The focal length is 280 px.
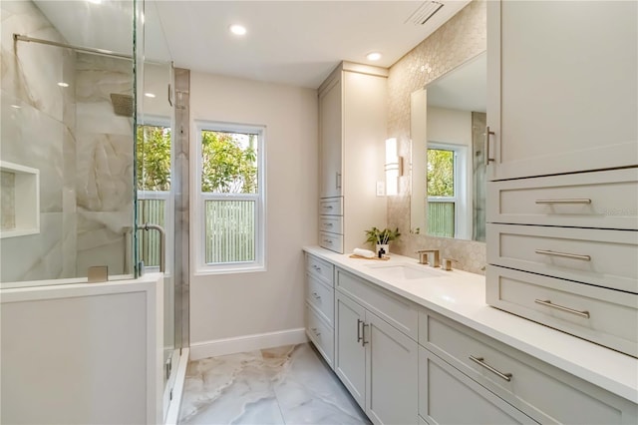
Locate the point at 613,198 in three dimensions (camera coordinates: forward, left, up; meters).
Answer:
(0.75, -0.79, 0.04)

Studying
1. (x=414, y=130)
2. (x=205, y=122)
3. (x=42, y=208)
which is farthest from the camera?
(x=205, y=122)

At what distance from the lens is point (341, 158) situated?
2.36 m

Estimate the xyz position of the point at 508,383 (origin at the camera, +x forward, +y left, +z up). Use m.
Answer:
(0.86, -0.58, -0.52)

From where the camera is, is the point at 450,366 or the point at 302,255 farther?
the point at 302,255

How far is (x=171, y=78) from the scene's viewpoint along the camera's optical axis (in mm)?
2238

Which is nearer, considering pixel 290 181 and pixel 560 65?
pixel 560 65

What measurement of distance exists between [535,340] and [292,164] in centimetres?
230

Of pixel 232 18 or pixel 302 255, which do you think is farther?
pixel 302 255

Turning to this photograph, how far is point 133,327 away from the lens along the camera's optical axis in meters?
1.07

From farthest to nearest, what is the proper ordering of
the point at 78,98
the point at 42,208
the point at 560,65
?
1. the point at 78,98
2. the point at 42,208
3. the point at 560,65

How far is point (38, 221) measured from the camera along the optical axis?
138cm

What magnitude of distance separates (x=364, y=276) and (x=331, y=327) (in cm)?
73

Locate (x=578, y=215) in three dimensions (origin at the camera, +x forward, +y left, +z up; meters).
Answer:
(0.82, -0.76, -0.01)

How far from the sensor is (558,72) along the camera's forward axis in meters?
0.88

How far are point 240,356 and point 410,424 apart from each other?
5.50 ft

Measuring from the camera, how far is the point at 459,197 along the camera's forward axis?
183cm

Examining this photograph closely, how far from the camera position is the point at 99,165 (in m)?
1.56

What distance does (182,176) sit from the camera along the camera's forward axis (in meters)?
2.48

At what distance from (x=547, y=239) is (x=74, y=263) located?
6.14ft

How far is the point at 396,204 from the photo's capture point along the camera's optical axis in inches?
93.8

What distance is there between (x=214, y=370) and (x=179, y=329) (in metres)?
0.46

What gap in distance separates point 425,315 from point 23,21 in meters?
2.38
